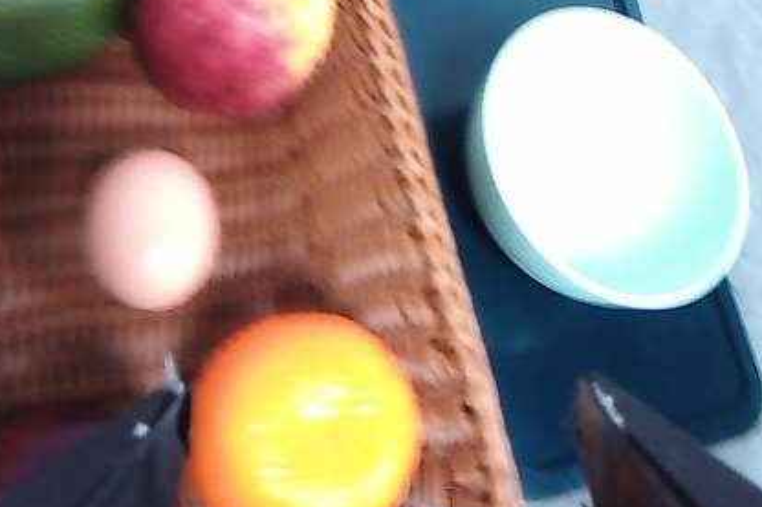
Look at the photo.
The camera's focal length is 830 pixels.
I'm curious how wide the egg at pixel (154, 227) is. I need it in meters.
0.044
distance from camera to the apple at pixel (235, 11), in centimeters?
28.7
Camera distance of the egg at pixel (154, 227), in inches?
11.1
